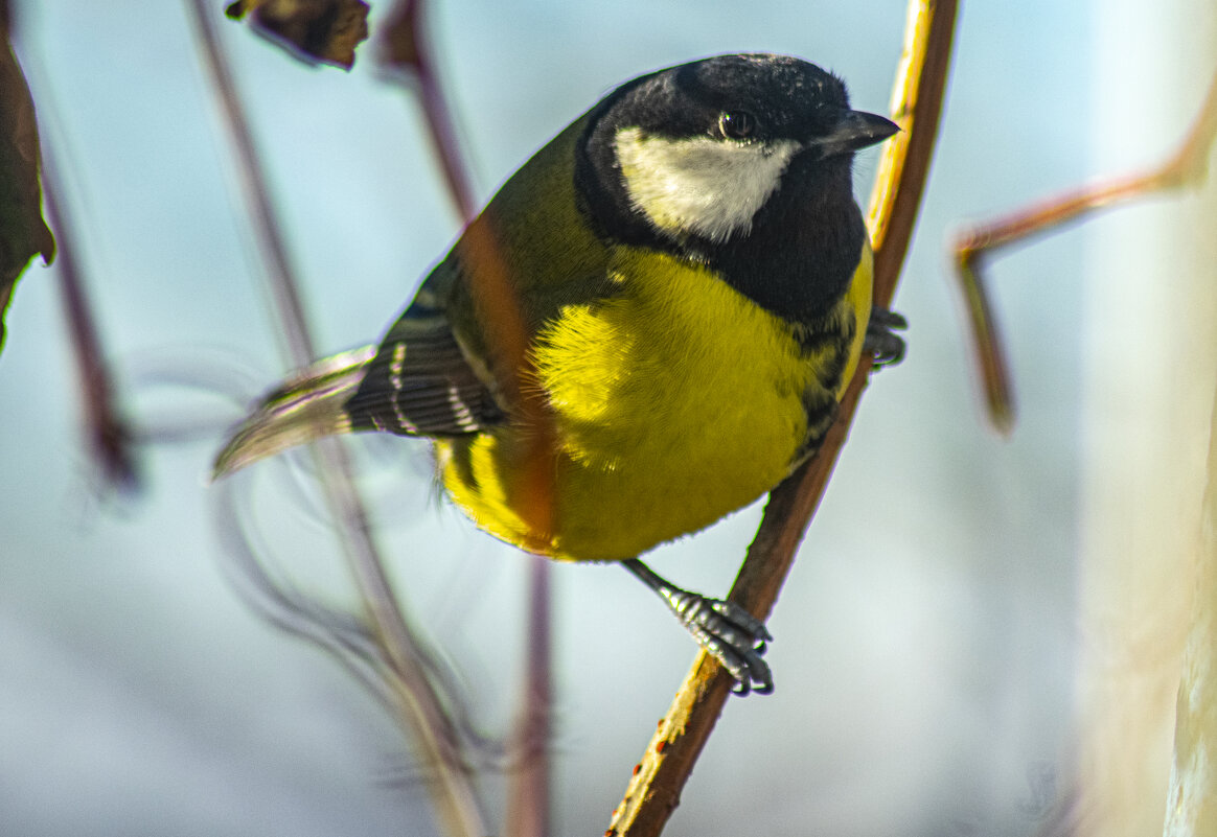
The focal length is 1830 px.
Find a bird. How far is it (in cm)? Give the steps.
Pixel: (637, 326)
Opposite edges: (217, 477), (890, 122)
Span in the image = sqrt((890 - 217)**2 + (477 - 122)**2) = 761 px
Real span ~ 11.5 cm
Depth = focal length * real span / span in the image = 1830 * 11.5 / 761 = 27.7 cm
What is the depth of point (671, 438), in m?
0.266
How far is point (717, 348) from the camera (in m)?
0.268
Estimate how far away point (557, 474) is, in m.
0.277
